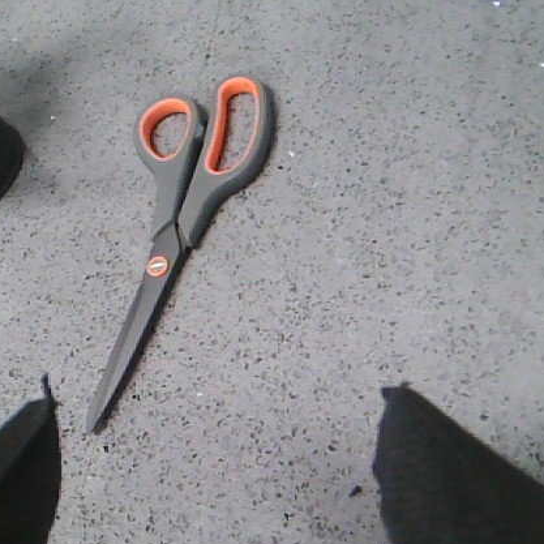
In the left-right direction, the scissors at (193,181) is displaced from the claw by 0.012 meters to the left.
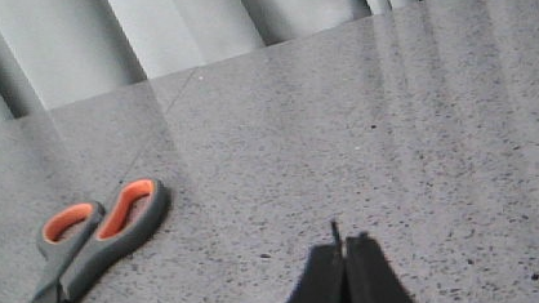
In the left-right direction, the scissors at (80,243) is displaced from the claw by 0.145 meters to the left.
